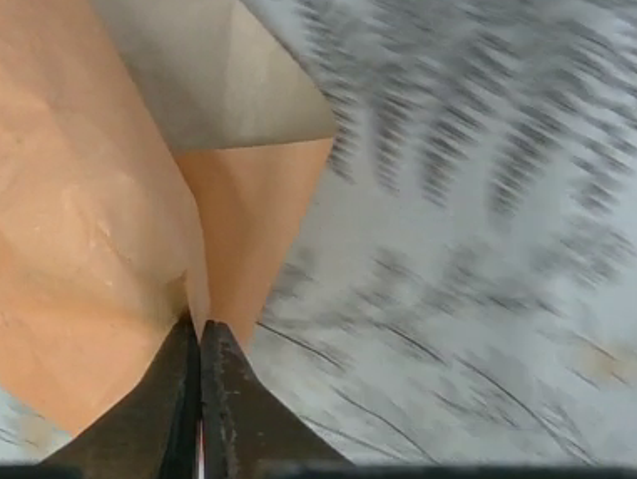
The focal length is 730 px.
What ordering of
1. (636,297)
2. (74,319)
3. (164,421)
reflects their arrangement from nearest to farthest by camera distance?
(164,421), (74,319), (636,297)

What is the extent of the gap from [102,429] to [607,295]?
0.486 ft

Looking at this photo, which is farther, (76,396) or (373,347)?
(373,347)

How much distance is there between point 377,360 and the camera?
0.685 ft

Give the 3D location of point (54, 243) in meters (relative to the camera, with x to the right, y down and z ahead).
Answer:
(-0.051, 0.001, 0.134)

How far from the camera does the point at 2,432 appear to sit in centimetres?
23.4

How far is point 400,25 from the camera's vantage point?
20.1cm

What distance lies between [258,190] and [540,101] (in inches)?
3.03

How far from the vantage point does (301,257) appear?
211 millimetres

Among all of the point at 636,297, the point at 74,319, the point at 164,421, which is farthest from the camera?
the point at 636,297

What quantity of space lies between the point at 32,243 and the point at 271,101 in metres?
0.090

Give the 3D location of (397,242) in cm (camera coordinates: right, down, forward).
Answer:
(2.1, 0.1, 20.5)

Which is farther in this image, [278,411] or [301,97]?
[301,97]

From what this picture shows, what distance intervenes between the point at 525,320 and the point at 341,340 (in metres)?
0.049

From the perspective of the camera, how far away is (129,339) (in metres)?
0.151

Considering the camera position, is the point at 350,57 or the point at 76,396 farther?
the point at 350,57

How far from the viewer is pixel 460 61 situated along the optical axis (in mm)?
199

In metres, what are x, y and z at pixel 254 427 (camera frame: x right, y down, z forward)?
(-0.008, 0.023, 0.090)

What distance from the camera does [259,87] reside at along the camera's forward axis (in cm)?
20.5

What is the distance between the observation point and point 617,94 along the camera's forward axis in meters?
0.193

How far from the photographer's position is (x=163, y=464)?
7.6 cm

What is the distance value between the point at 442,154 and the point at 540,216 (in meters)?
0.030

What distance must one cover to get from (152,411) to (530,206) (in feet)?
0.436
